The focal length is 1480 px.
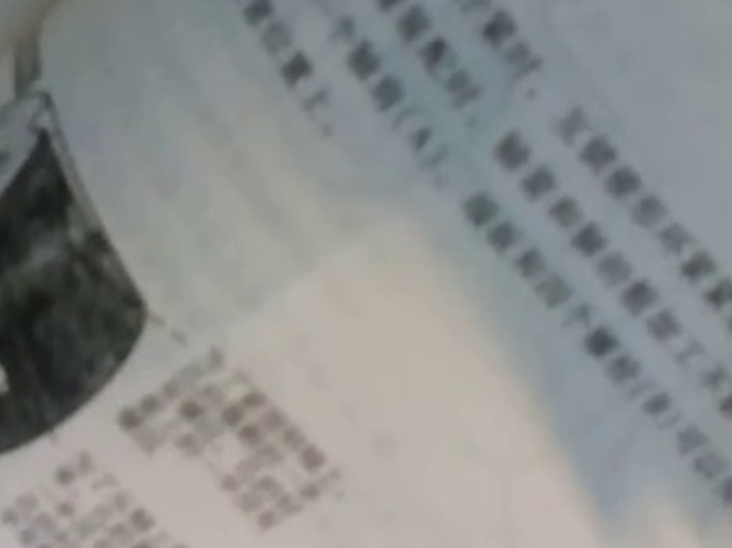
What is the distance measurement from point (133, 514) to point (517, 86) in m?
0.055

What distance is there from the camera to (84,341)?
5.48 inches

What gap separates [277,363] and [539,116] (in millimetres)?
32

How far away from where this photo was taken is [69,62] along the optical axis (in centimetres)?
14.2

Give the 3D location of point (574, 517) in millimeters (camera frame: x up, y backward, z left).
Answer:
(-22, -139, -19)

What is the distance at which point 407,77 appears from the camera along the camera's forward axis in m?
0.130

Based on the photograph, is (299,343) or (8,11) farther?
(8,11)

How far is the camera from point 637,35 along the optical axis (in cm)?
12.7

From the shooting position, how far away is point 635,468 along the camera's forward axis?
0.137 metres

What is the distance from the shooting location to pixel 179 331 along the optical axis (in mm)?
137

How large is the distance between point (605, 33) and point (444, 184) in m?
0.018

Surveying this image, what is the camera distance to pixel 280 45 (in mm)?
132

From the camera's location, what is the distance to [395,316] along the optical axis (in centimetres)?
13.5

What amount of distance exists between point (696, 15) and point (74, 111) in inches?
2.22

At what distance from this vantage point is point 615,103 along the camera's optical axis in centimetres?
12.8

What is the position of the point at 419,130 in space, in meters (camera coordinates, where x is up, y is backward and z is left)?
(0.012, -0.130, -0.005)

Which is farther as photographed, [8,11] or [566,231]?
[8,11]

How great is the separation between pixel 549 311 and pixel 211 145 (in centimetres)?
3.4

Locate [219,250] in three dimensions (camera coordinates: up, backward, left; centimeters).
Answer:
(0.2, -13.5, 1.3)
